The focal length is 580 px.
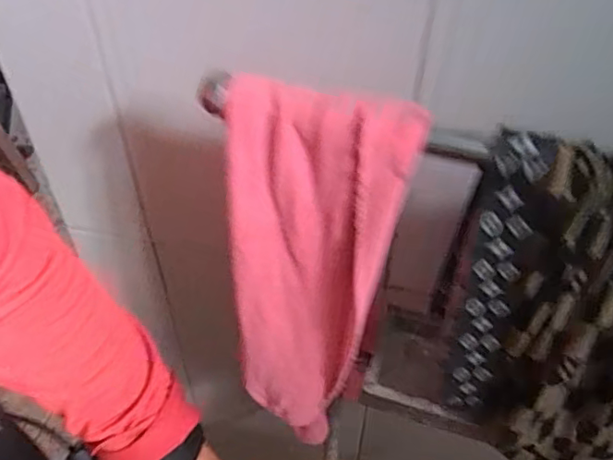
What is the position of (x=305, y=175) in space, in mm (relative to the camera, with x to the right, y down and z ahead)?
(-1, -33, 342)

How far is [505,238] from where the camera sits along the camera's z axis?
0.317 meters

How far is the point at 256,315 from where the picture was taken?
438mm

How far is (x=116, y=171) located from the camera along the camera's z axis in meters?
0.566

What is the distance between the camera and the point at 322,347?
0.452 meters

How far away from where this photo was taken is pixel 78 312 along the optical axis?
13.13 inches

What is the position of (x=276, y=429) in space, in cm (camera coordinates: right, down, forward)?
(-4.3, 28.8, 83.0)

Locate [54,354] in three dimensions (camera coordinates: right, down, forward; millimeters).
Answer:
(-149, 73, 339)

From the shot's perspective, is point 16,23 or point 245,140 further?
point 16,23

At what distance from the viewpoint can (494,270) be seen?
33.2 cm

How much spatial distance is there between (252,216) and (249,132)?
6.1 cm

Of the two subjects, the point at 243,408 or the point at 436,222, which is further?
the point at 243,408

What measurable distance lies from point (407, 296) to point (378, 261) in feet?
0.696

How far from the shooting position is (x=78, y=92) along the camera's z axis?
512 millimetres

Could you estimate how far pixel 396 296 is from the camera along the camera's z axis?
56.2 centimetres

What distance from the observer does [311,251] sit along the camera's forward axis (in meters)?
0.382

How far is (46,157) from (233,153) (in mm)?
305

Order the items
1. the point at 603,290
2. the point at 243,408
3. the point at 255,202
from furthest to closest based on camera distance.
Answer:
the point at 243,408 > the point at 255,202 > the point at 603,290

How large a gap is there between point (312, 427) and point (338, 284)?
0.863 ft

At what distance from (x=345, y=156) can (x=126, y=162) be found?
30.8 cm

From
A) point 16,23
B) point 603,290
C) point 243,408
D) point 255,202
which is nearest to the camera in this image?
point 603,290

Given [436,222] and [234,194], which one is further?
[436,222]

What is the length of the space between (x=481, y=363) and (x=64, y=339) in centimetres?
26.3
